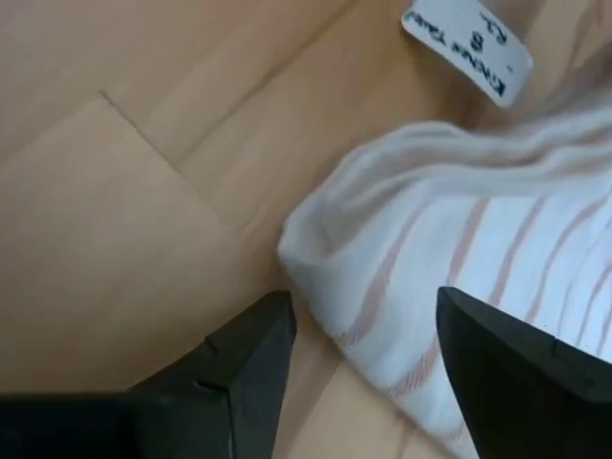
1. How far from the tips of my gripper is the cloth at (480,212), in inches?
2.9
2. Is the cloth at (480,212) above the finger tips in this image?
yes
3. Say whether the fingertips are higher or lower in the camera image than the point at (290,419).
higher
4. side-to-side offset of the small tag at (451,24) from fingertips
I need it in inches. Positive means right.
1.5
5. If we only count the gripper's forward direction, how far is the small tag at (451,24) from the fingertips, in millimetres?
77
